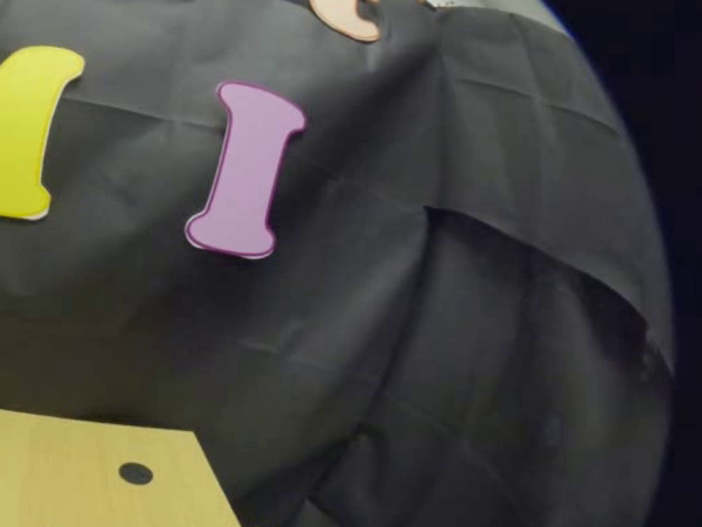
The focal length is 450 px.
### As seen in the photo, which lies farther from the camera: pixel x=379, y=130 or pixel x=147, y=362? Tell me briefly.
Looks like pixel x=379, y=130.

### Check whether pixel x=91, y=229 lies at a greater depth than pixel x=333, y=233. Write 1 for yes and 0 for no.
0

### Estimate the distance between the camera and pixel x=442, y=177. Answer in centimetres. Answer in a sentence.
Its depth is about 94.0 cm.

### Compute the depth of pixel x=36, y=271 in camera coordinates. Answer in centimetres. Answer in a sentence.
It's roughly 53.6 cm from the lens.

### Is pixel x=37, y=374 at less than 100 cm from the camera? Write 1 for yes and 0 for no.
1

